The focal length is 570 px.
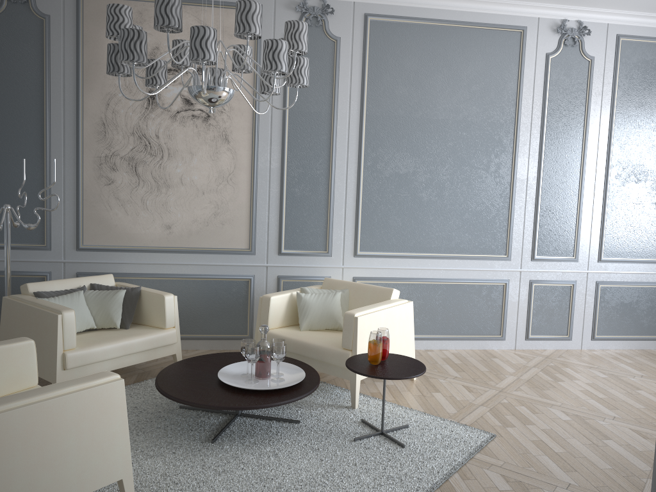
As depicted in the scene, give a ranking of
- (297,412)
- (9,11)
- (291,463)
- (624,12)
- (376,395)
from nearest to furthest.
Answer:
(291,463) < (297,412) < (376,395) < (9,11) < (624,12)

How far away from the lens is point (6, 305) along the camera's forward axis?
3.41 metres

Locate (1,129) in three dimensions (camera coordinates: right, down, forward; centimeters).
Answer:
(-230, -75, 400)

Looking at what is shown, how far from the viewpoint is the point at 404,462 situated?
267cm

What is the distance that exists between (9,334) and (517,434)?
2.97 m

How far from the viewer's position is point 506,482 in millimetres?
2546

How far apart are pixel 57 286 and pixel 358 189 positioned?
7.23 feet

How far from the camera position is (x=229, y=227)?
4275mm

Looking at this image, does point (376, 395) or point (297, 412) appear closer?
point (297, 412)

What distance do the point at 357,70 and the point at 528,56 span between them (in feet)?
4.51

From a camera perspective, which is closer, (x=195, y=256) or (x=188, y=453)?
(x=188, y=453)

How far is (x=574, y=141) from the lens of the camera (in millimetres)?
4585

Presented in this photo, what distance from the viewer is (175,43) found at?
3.14m

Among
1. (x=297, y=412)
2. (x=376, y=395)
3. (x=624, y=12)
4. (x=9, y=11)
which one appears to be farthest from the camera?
(x=624, y=12)

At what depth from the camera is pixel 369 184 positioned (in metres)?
4.39

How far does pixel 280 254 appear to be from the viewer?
4341 mm

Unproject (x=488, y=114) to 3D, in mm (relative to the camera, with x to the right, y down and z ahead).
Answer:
(1262, -957, 4466)

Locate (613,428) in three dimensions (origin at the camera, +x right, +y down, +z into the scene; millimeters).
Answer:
(1598, 1076, 3181)

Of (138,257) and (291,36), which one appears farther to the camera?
(138,257)

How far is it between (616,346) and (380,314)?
2554 mm

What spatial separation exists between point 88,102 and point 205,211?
1123mm

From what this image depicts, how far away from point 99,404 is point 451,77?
11.4 ft

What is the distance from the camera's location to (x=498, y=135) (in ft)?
14.7
